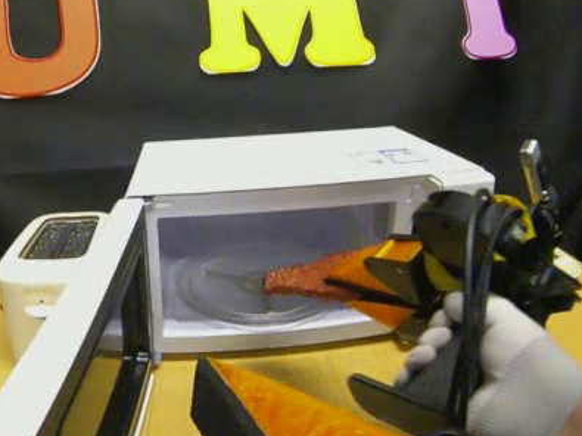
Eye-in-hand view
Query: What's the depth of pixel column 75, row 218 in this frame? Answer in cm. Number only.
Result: 56.8
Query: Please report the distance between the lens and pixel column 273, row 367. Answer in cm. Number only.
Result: 53.8
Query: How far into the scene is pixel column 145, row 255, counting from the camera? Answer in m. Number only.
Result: 0.449
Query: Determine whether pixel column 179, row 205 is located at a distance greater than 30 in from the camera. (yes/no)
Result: no
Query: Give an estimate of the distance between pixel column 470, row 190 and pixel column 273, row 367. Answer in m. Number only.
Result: 0.310
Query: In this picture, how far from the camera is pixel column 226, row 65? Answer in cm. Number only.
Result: 78.7
